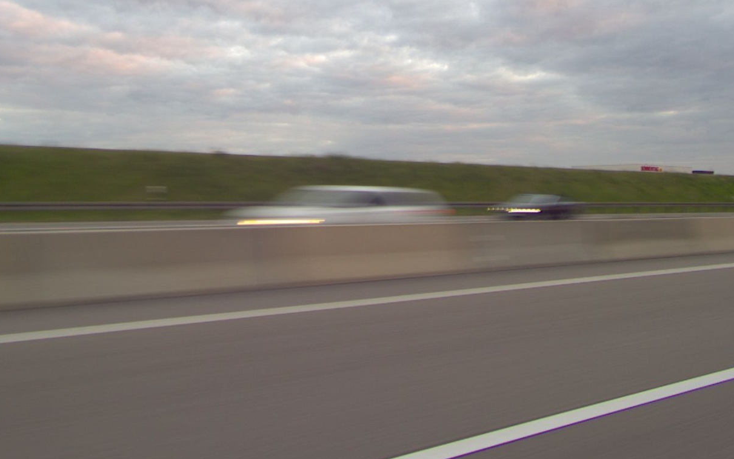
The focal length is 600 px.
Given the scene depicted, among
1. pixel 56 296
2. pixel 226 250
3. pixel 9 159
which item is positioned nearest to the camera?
pixel 56 296

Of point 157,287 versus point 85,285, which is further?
point 157,287

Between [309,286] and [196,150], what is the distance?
27.5 m

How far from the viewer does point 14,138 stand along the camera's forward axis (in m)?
28.8

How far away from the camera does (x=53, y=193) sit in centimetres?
2625

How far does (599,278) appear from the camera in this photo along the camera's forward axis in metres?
10.1

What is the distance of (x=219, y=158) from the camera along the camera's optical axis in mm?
33656

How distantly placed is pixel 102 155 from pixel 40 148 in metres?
2.94

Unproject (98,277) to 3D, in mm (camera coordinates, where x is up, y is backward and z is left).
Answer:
(-551, -6964, 3213)

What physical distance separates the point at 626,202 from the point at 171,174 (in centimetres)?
3123

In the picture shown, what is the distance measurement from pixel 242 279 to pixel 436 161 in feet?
120

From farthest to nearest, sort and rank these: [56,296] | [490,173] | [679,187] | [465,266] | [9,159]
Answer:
[679,187]
[490,173]
[9,159]
[465,266]
[56,296]

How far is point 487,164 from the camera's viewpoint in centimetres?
4689

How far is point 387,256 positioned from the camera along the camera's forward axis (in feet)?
30.9

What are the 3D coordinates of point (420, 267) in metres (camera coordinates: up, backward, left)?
(-0.58, -9.68, -0.85)

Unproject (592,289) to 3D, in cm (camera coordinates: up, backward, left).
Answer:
(-81, -890, -320)

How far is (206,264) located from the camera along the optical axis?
25.4 feet

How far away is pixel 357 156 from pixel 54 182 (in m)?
19.1

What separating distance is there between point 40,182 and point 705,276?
26352mm

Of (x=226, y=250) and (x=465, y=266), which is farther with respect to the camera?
(x=465, y=266)

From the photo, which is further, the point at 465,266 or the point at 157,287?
the point at 465,266

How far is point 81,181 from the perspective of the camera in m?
27.7

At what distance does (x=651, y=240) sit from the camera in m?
13.4
